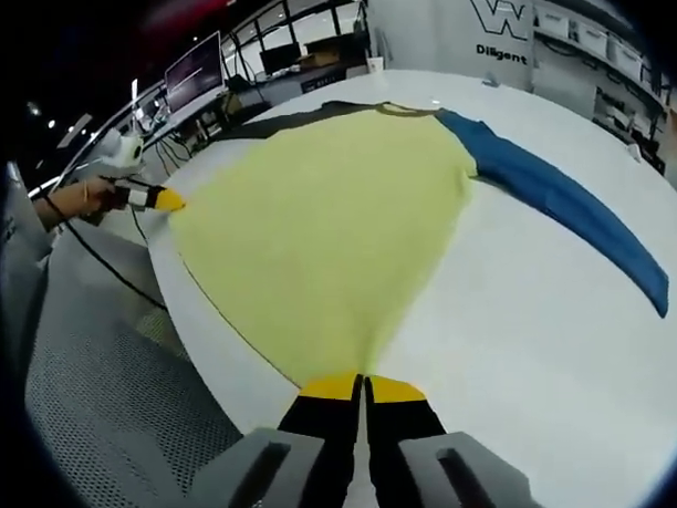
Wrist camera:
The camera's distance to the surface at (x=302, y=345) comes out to 13.6 centimetres.
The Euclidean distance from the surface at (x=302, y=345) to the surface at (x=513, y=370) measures 13.1 centimetres.
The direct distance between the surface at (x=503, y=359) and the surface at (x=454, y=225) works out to 11.0 centimetres.
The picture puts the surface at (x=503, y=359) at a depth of 10.1 centimetres.
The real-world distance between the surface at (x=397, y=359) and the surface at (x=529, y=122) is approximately 53.7 centimetres.
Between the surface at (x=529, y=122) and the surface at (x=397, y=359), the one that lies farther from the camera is the surface at (x=529, y=122).
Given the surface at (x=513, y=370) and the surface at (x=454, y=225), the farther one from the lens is the surface at (x=454, y=225).
